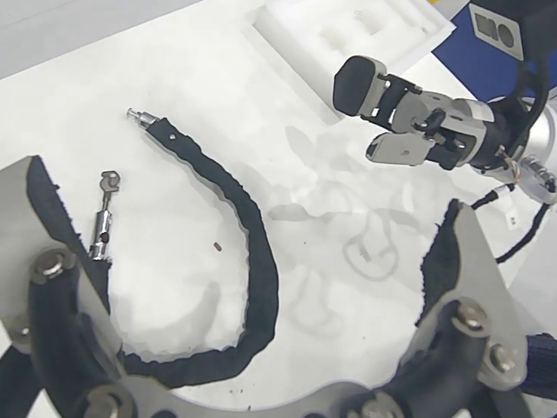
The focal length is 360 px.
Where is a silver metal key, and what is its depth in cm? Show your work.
Pixel: (108, 181)
Edge pixels: (98, 259), (111, 171)
Apparent span = sqrt((111 - 98)^2 + (259 - 171)^2) = 89 px
Physical span ≈ 9.9 cm
Depth = focal length * physical span / apparent span = 360 * 9.9 / 89 = 40.0 cm
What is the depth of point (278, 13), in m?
0.518
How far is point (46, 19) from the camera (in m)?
1.298
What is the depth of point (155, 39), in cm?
50.1
